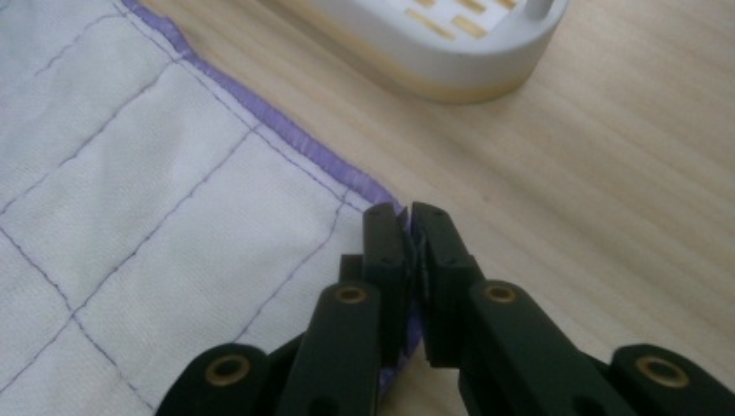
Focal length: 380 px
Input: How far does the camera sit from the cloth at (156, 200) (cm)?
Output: 12.9 cm
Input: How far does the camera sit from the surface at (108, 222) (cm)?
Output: 12.7 cm
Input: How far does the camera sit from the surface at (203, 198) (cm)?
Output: 12.9 cm
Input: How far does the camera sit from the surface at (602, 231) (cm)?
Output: 11.8 cm
